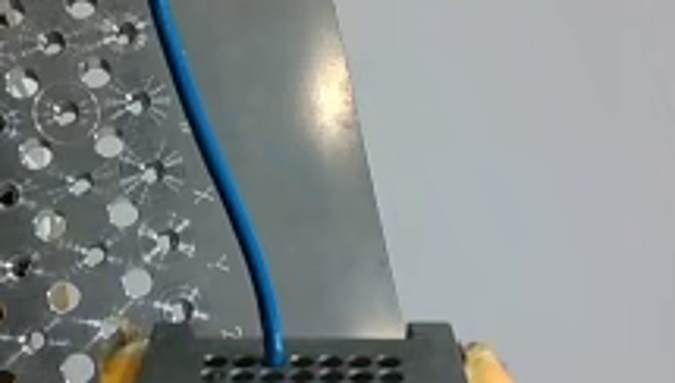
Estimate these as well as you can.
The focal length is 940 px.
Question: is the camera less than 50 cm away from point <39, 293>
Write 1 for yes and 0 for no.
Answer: 1

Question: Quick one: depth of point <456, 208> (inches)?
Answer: Roughly 11 in.

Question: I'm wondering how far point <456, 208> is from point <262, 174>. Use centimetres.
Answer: Just about 6 cm.

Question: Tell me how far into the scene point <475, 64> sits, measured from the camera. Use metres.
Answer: Estimated at 0.30 m.

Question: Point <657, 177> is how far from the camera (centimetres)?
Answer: Roughly 30 cm from the viewpoint.

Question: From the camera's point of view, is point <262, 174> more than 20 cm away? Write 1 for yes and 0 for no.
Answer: 1

